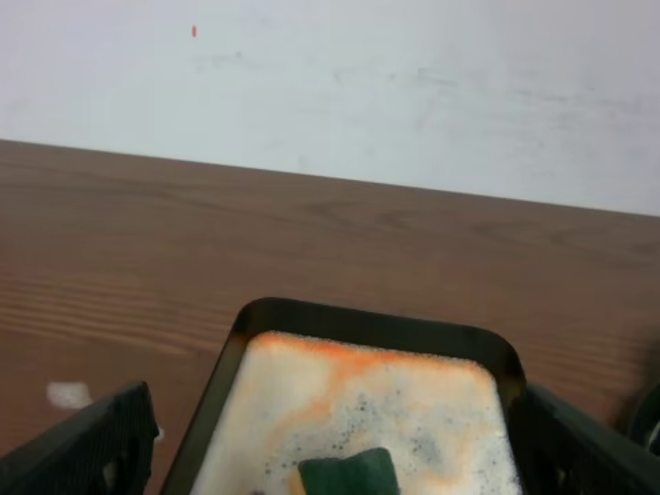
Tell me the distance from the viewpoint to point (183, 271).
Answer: From the viewpoint of this photo, point (183, 271) is 39.5 cm away.
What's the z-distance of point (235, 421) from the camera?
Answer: The photo places point (235, 421) at a depth of 25.9 cm.
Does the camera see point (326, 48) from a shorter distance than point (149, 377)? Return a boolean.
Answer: False
